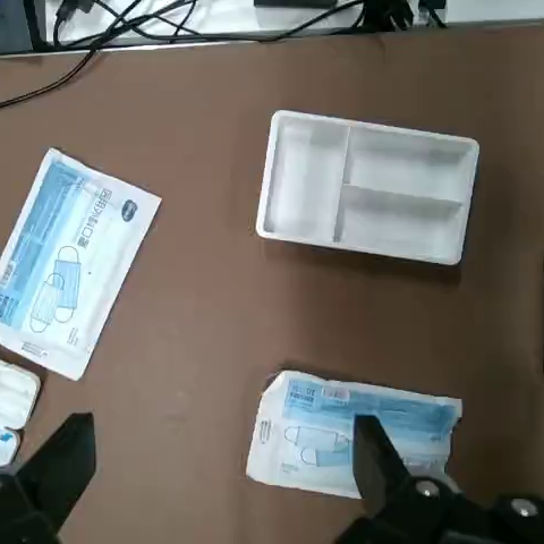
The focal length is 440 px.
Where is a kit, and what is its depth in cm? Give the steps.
Position in the image: (367, 187)
Edge pixels: (264, 172), (470, 203)
Apparent size = sqrt((470 - 264)**2 + (203 - 172)**2) = 208 px
Actual size ~ 23.7 cm
Depth = focal length * actual size / apparent size = 440 * 23.7 / 208 = 50.1 cm
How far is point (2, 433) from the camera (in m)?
0.537
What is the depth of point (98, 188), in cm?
52.5
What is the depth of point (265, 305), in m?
0.535
